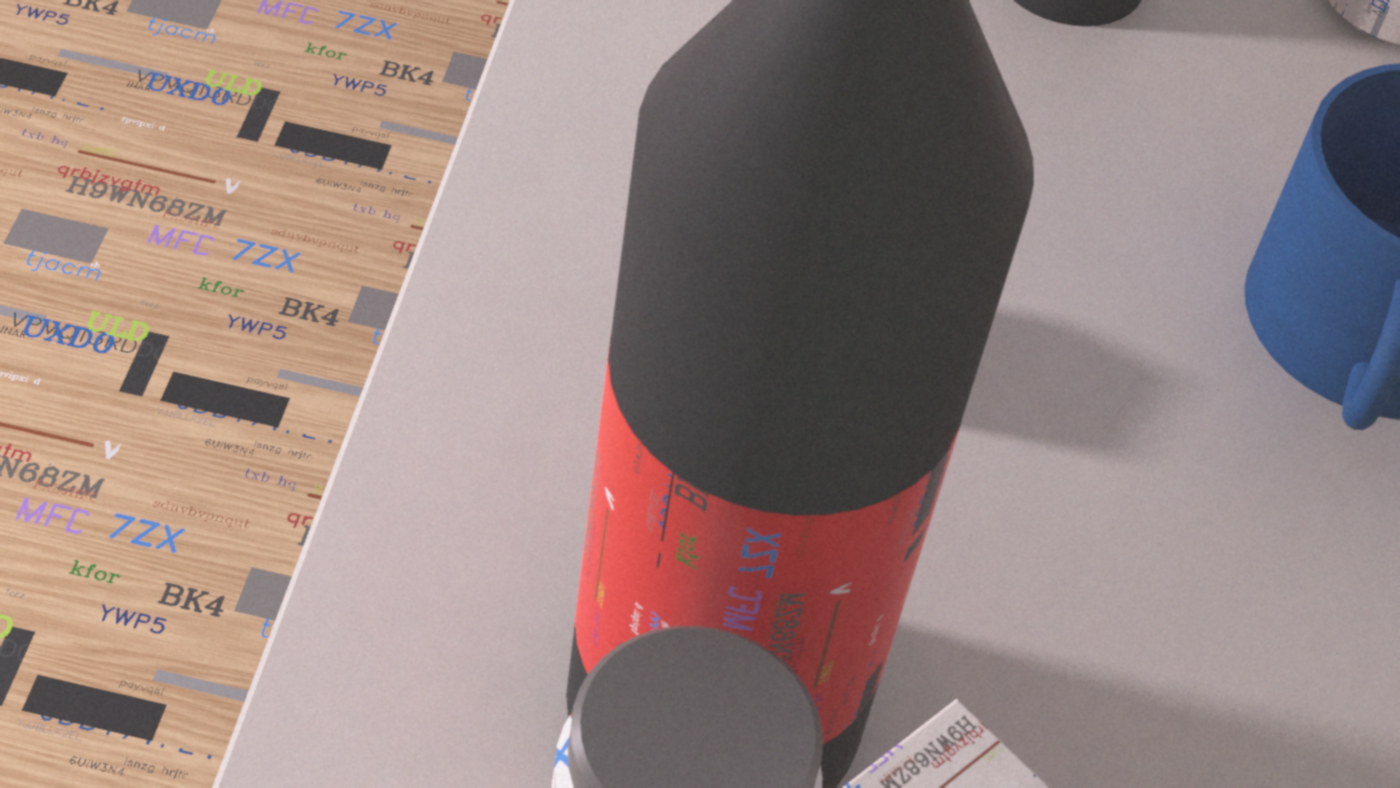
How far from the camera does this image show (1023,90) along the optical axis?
34.88 inches

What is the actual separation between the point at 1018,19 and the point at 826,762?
35.3 cm

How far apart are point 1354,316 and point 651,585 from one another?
29.4cm

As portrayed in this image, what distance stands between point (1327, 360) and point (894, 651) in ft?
0.614

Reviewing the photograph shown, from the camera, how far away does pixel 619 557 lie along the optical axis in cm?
60.8

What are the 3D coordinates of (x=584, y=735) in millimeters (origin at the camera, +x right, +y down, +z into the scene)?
(-26, 77, 540)

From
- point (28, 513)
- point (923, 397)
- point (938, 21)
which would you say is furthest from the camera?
point (28, 513)

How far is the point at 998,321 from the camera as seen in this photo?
0.814 meters

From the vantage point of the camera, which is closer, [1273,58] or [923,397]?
[923,397]

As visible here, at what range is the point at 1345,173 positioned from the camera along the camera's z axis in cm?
83.8

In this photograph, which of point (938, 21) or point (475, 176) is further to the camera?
point (475, 176)

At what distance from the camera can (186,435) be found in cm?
150.6

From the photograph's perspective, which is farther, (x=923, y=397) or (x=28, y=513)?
(x=28, y=513)

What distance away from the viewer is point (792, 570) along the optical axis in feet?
1.898

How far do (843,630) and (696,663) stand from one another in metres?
0.065

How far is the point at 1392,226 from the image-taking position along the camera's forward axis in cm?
85.7

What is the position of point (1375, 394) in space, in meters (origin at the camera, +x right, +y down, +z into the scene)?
(0.209, 0.000, 0.747)

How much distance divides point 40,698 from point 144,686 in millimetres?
58

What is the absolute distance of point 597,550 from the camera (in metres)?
0.623

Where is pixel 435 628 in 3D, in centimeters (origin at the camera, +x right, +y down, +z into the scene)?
(-7.8, 6.9, 71.3)

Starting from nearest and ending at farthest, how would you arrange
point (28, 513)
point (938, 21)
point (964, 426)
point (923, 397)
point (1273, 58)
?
point (938, 21)
point (923, 397)
point (964, 426)
point (1273, 58)
point (28, 513)

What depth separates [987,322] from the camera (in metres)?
0.540

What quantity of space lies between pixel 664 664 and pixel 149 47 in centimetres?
126.0
